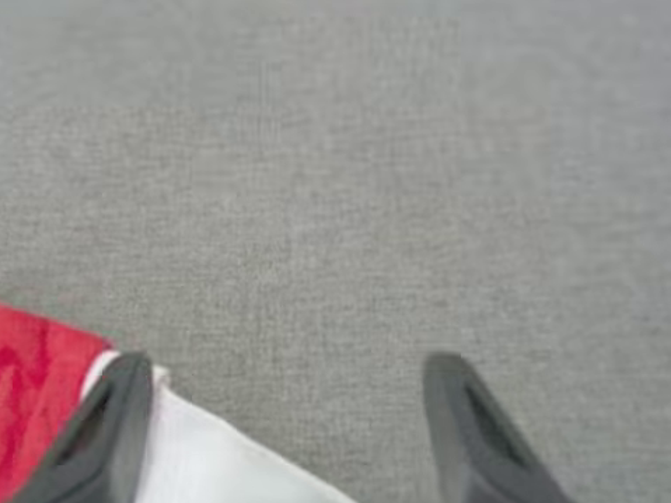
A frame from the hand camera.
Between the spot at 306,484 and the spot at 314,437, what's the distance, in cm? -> 3.7 cm
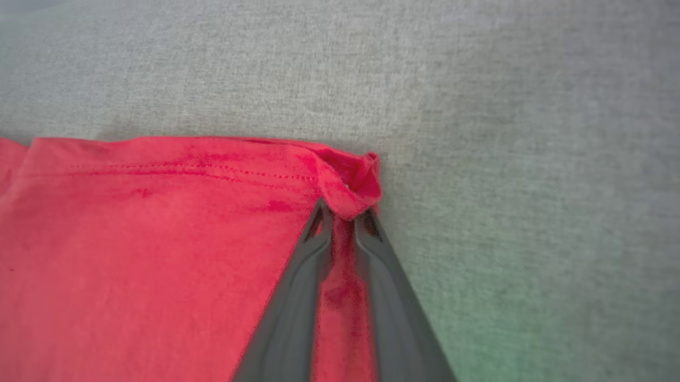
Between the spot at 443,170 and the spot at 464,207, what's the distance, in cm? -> 1.5 cm
